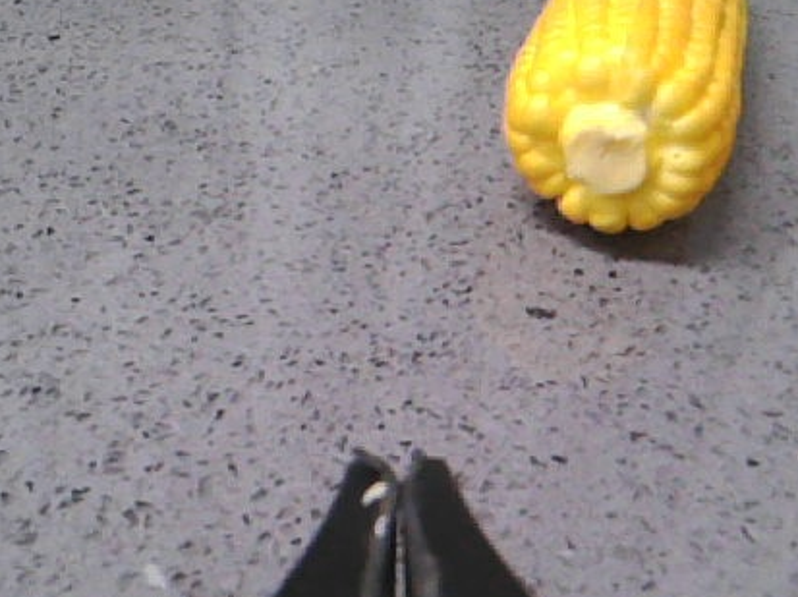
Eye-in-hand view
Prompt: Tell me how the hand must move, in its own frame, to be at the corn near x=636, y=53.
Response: Right by 48 mm, up by 44 mm, forward by 96 mm.

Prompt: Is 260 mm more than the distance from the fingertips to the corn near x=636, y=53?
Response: Yes.

